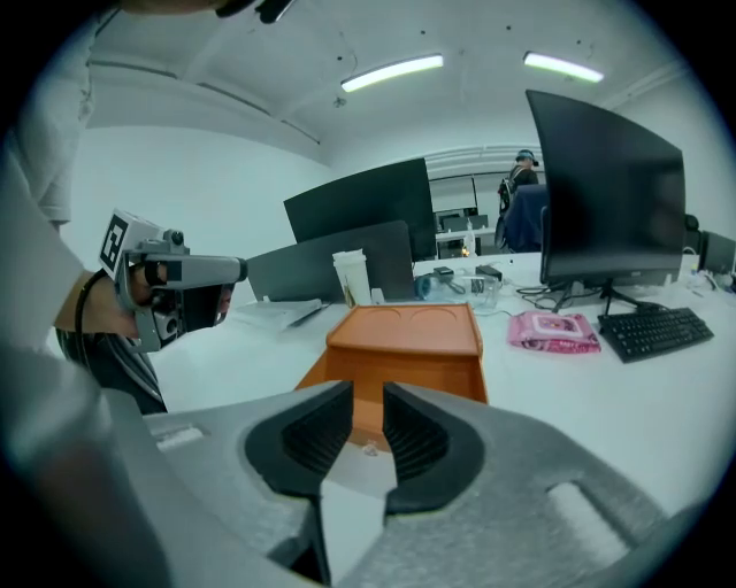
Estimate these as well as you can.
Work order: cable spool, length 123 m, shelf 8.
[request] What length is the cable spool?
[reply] 123 m
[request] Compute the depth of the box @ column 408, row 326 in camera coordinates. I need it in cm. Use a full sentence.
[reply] The box @ column 408, row 326 has a depth from the camera of 29.8 cm.
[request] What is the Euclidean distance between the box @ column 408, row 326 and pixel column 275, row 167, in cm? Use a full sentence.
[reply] A straight line from the box @ column 408, row 326 to pixel column 275, row 167 would be 274.2 cm long.
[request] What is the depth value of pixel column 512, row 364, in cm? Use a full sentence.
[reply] From the viewpoint of this photo, pixel column 512, row 364 is 23.2 cm away.
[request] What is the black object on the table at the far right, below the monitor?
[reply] A computer keyboard
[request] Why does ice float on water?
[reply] Ice is less dense than liquid water because its molecules are spaced further apart when frozen.
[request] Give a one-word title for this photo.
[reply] Workspace
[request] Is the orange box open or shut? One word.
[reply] Open
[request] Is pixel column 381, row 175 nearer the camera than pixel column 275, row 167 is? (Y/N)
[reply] Y.
